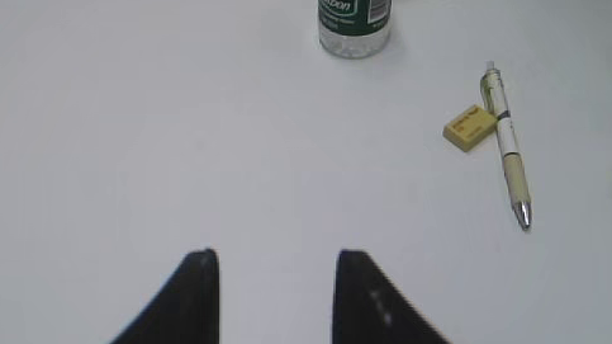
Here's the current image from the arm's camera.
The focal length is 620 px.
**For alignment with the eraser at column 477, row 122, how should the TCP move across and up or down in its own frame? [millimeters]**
147 mm to the right and 80 mm down.

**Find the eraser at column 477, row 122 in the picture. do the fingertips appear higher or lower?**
Lower.

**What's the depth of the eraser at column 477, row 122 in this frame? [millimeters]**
Roughly 438 mm.

